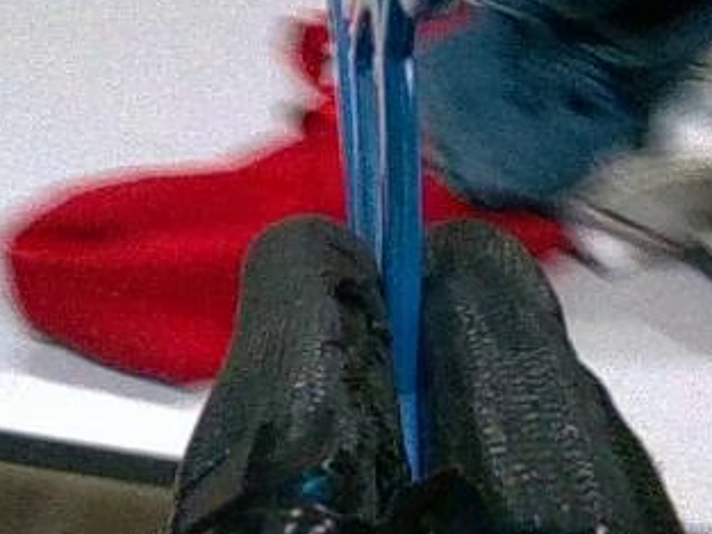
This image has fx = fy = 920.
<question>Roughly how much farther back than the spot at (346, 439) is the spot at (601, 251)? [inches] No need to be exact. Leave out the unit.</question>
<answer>11</answer>
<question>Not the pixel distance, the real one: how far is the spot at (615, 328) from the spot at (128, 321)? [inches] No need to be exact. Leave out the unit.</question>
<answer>7</answer>
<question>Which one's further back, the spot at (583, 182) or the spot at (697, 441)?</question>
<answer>spot at (583, 182)</answer>
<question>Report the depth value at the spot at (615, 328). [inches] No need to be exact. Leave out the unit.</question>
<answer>13</answer>
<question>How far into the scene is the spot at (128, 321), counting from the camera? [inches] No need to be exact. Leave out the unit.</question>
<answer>12</answer>
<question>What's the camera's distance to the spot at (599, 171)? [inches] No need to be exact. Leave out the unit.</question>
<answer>14</answer>
